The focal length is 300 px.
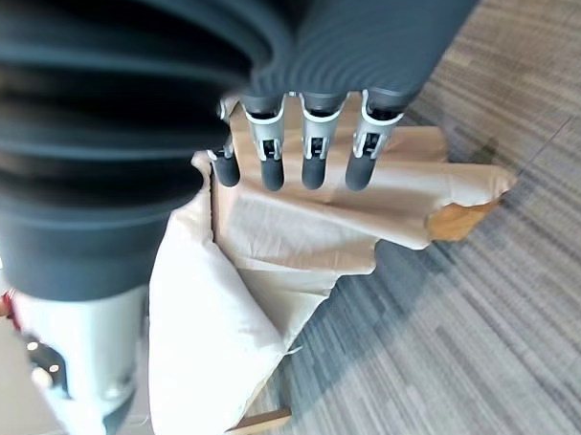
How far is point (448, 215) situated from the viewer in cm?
66.7

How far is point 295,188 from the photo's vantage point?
1.674 ft

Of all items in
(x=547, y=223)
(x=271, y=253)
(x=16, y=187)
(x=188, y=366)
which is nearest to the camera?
(x=16, y=187)

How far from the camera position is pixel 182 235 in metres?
0.521

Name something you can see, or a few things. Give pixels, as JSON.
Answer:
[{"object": "beige sheet", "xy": [304, 229]}]

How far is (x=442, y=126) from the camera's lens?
0.816m

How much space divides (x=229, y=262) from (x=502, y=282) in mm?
579

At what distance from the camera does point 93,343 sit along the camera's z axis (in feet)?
0.384

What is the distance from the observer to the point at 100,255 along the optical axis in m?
0.092

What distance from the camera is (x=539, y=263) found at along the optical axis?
621 mm

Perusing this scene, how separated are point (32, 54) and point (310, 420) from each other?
4.638ft

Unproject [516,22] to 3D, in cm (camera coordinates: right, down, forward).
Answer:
(47.1, -40.8, 68.3)

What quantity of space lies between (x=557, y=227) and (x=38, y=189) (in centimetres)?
77.5

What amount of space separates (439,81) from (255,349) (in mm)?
807

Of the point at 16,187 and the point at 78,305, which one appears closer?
the point at 16,187

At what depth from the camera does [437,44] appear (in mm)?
82

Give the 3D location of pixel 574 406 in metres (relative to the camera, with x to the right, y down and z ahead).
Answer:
(0.507, 0.338, 0.544)

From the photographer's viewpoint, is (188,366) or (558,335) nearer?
(558,335)
